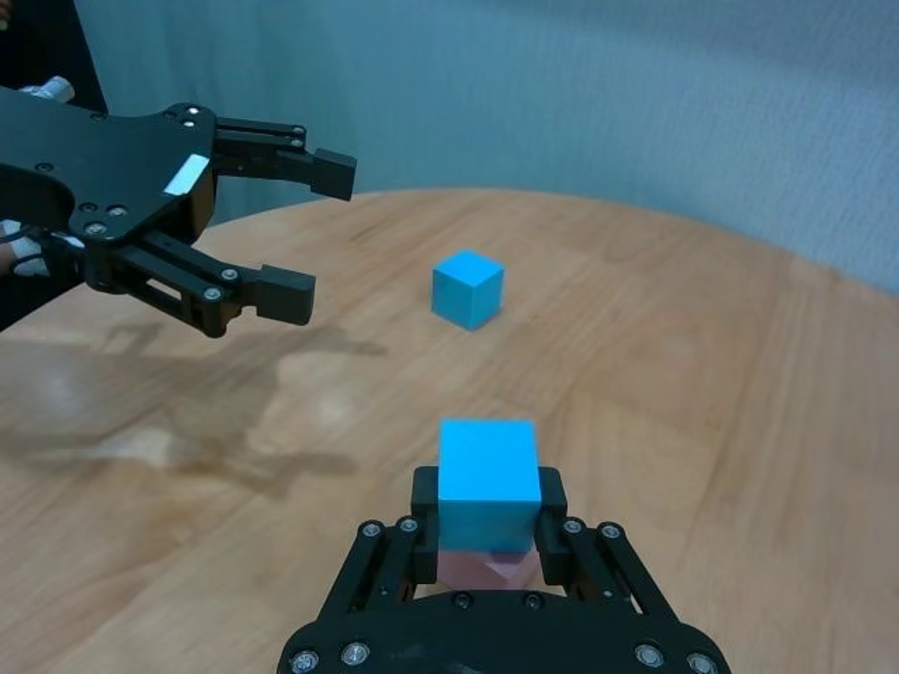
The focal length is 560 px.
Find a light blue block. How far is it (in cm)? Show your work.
Position in the image: (488, 476)
Endpoints: (489, 420), (489, 551)
Apparent size = 551 − 420 = 131 px
Physical size ≈ 3.8 cm
Distance from the camera = focal length × physical size / apparent size = 560 × 3.8 / 131 = 16.2 cm
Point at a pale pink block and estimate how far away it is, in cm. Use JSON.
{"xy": [460, 569], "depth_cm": 17.7}
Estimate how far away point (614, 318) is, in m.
0.34
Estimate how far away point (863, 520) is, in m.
0.23
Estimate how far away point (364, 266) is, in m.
0.37
